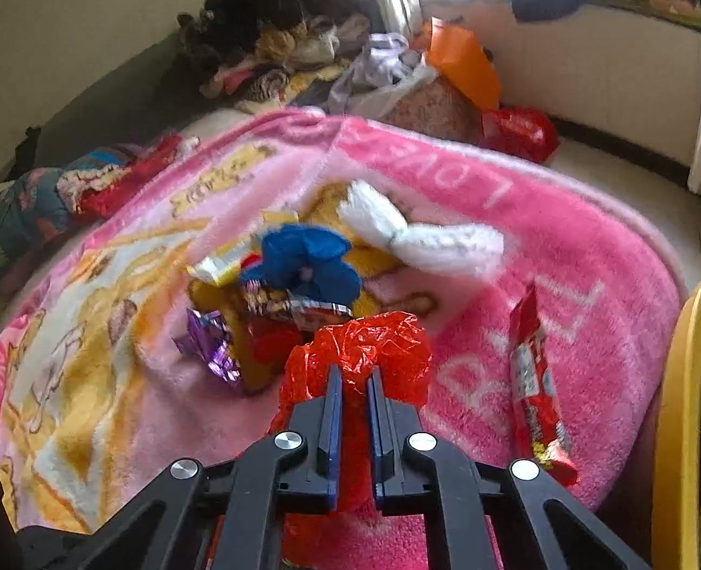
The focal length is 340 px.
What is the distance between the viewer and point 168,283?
0.951 feet

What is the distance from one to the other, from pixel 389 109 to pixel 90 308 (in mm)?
1215

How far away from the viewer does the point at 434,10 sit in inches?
47.65

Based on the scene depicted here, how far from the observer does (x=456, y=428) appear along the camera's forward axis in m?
0.151

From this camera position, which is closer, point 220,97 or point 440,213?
point 440,213

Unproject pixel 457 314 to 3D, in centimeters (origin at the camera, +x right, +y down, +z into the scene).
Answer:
(6.5, 1.8, 19.5)

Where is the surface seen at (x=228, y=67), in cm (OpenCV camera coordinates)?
(-58.3, -103.7, 127.2)

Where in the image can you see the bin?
[683, 371]

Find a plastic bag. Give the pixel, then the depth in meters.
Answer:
(366, 355), 0.125 meters

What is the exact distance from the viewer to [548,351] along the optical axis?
0.161m

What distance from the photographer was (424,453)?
73 mm

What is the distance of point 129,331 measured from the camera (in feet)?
0.865

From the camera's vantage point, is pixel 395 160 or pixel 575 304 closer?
pixel 575 304

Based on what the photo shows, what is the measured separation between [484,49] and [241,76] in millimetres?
1155

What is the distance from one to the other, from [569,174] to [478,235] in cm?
118.6

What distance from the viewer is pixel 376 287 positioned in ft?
0.757

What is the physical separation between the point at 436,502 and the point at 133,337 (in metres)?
0.292

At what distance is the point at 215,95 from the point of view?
1474 millimetres

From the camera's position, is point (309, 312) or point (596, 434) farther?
point (309, 312)
